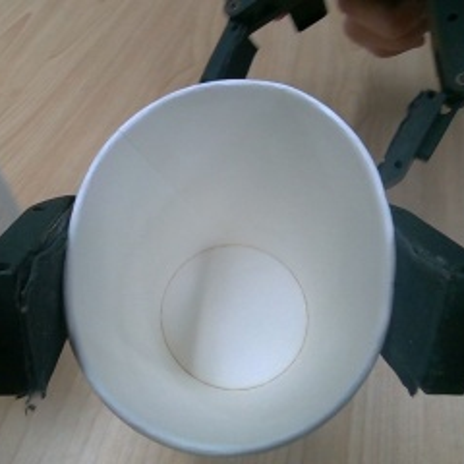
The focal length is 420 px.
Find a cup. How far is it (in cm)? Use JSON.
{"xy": [231, 258], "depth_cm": 12.1}
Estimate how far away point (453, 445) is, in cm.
17.0
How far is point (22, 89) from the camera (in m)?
0.305
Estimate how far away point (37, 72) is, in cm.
31.6
